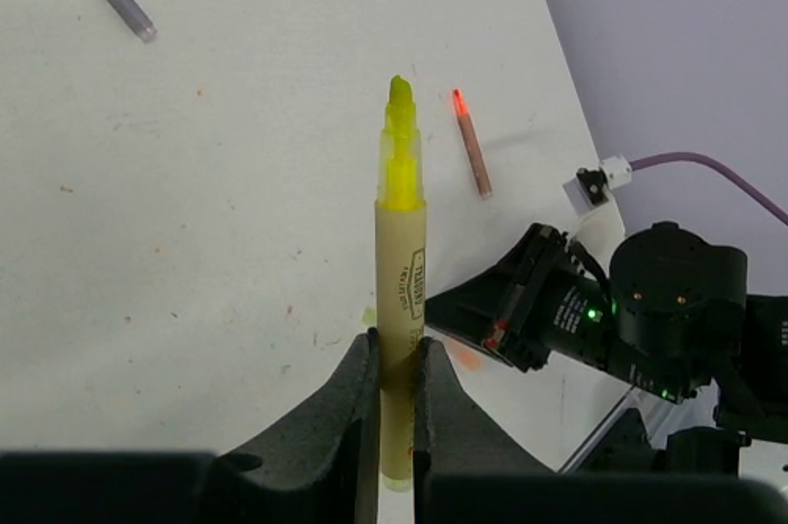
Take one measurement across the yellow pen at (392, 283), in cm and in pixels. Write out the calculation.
Actual size ≈ 1.1 cm
Endpoints: (375, 283), (424, 283)
Apparent size = 424 - 375 = 49 px
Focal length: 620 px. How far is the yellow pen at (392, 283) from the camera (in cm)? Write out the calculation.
Distance = focal length × actual size / apparent size = 620 × 1.1 / 49 = 13.9 cm
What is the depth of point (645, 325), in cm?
33.0
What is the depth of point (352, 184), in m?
0.47
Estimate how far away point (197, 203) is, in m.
0.38
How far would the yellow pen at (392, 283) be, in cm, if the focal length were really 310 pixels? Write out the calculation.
Distance = focal length × actual size / apparent size = 310 × 1.1 / 49 = 7.0 cm
